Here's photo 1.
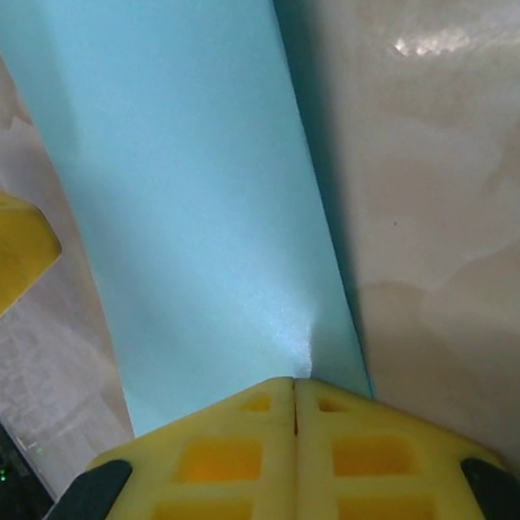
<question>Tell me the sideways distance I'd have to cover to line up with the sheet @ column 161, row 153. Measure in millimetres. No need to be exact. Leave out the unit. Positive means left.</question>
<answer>+26</answer>
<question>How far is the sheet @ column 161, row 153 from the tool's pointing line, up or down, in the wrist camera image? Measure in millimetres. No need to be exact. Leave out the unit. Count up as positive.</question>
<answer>+38</answer>
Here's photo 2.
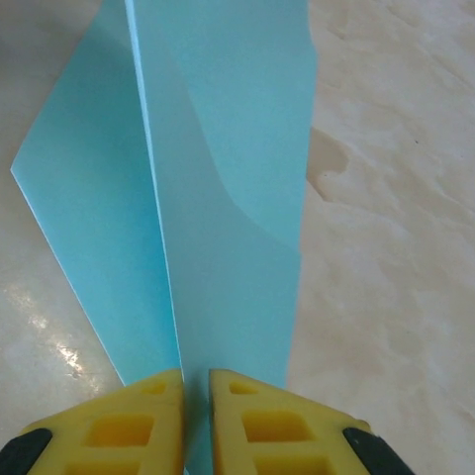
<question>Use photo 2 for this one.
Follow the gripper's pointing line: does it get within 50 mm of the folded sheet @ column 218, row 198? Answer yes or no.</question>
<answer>yes</answer>
